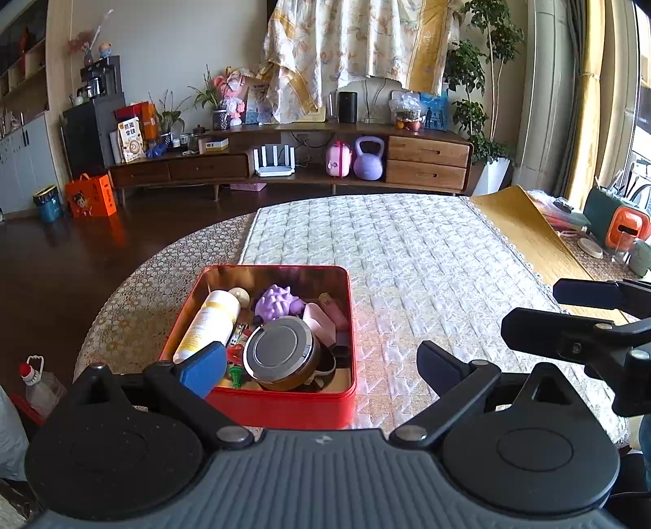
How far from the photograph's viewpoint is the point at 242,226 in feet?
1.97

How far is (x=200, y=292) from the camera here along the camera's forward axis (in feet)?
1.15

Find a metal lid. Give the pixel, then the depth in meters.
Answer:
[281, 352], 0.282 meters

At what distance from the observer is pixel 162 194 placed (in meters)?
2.08

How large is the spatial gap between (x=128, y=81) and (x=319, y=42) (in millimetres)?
1538

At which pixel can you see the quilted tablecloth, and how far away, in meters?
(427, 261), 0.494 meters

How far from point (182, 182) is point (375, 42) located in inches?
60.54

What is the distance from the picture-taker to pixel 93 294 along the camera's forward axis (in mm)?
1174

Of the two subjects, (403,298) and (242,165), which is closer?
(403,298)

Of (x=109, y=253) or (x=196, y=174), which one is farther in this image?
(x=196, y=174)

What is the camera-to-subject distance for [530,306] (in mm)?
392

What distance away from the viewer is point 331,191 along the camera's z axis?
1.98 meters

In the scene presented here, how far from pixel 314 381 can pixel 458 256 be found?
35.8cm

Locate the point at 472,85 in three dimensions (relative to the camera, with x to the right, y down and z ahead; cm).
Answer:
(92.2, -113.7, 143.9)

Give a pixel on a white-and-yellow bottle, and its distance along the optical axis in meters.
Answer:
(212,322), 0.306 meters

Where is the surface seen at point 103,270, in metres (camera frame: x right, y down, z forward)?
(-1.167, -0.005, 1.320)

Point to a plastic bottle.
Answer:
(39, 387)

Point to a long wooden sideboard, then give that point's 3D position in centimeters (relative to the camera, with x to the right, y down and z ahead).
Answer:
(285,163), at (-24.1, -70.8, 190.4)

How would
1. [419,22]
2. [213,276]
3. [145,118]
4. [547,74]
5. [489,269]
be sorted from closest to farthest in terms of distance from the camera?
[213,276]
[489,269]
[547,74]
[419,22]
[145,118]

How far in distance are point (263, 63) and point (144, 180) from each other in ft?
3.72

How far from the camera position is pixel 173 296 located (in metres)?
0.42

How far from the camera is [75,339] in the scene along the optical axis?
3.082 ft

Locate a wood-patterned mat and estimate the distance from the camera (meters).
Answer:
(525,232), 0.594 meters
